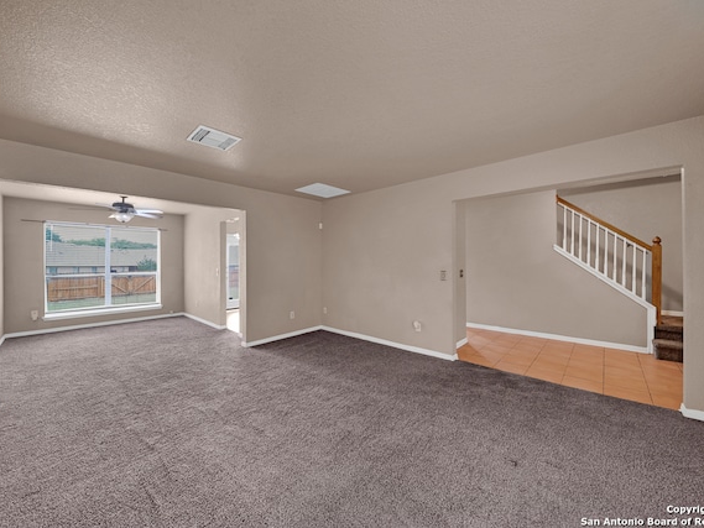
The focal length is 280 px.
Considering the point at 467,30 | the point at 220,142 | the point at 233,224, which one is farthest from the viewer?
the point at 233,224

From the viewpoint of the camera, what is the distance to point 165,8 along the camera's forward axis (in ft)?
4.18

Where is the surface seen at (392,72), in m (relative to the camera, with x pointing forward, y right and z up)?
(1.74, 0.25, 1.17)

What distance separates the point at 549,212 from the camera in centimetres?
481

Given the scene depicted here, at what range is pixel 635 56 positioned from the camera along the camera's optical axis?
5.27ft

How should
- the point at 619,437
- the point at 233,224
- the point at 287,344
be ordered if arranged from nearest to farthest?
1. the point at 619,437
2. the point at 287,344
3. the point at 233,224

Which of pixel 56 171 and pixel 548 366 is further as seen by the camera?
pixel 548 366

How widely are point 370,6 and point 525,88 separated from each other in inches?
49.2

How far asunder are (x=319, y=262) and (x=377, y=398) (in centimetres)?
328

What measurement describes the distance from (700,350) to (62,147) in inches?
239

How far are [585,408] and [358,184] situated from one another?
3.68 m

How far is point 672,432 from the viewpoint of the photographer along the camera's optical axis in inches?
85.7

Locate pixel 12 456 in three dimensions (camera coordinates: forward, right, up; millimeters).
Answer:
(1972, -2342, -1333)

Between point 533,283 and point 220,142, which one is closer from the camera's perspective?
point 220,142

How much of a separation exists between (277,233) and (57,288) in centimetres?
483

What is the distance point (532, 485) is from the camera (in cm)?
168

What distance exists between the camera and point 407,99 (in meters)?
2.04

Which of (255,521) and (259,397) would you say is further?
(259,397)

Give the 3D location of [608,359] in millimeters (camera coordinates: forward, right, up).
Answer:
(3749, 3378, -1257)

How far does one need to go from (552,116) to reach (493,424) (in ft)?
8.37

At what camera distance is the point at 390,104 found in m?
2.11

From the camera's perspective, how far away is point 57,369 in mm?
3590

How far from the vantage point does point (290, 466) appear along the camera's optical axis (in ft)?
6.09
